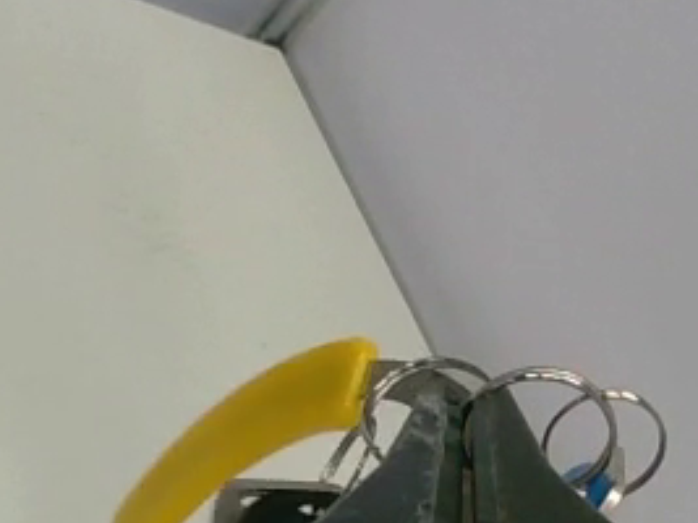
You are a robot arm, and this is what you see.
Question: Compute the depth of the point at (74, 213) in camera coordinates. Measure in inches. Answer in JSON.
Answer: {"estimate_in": 25.9}

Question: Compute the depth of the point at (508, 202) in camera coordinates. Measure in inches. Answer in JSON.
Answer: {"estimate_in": 32.1}

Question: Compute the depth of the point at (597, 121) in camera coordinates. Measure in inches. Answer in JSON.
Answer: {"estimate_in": 30.2}

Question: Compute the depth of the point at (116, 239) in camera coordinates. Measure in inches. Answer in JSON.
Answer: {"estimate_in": 26.3}

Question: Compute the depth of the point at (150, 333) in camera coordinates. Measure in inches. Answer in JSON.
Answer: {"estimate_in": 25.0}

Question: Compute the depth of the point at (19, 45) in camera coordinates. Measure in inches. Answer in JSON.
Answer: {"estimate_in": 28.8}

